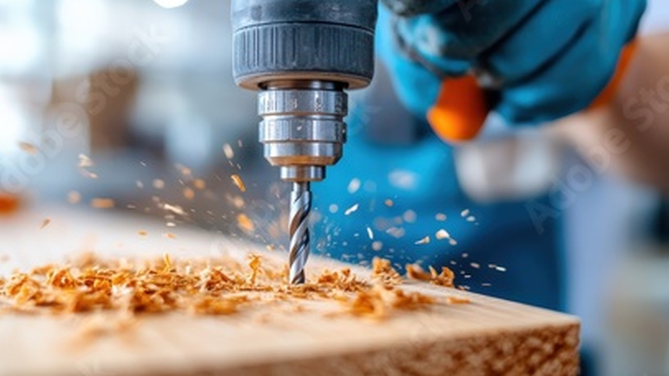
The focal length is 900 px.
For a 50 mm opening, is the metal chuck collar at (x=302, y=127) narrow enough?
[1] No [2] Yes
[2]
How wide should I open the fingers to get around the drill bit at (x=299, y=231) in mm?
8 mm
